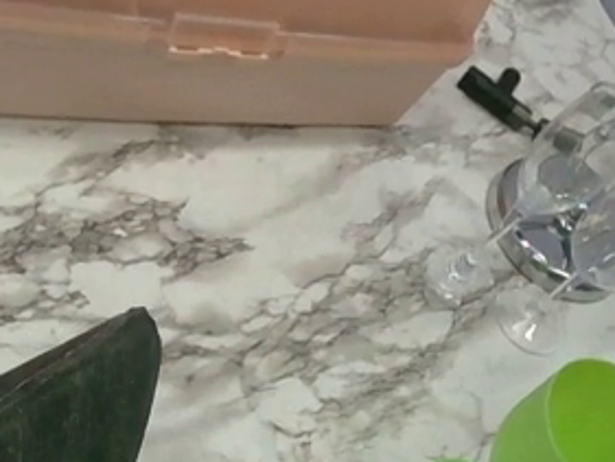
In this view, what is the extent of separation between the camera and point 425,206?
2.359 ft

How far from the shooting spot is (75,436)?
0.121m

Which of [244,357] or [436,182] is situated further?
[436,182]

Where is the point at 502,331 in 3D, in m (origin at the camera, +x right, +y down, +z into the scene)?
(0.157, 0.081, 0.676)

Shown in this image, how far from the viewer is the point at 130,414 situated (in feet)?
0.465

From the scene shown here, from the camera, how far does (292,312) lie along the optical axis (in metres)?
0.616

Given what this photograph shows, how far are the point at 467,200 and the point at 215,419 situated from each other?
30.8 centimetres

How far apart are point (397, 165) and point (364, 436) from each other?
0.249 metres

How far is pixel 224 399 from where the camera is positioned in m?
0.564

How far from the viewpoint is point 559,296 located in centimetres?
71.8

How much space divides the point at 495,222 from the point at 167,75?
0.992 ft

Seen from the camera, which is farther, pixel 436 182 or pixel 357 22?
pixel 436 182

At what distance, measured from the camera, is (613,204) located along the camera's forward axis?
57.7cm

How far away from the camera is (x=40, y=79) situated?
1.915 feet

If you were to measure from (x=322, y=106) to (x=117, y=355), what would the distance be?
0.562 meters

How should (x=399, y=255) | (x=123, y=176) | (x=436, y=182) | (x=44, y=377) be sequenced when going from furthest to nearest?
(x=436, y=182), (x=399, y=255), (x=123, y=176), (x=44, y=377)

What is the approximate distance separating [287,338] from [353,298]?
64mm

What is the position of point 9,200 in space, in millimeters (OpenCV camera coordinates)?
(-188, -20, 587)

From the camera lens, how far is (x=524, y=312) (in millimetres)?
695

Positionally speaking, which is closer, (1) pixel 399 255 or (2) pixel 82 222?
(2) pixel 82 222

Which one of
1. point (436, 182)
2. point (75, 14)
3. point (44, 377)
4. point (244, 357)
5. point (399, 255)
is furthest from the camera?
point (436, 182)

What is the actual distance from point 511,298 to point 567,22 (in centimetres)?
42.0

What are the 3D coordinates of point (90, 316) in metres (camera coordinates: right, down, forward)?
(-0.132, 0.053, 0.562)
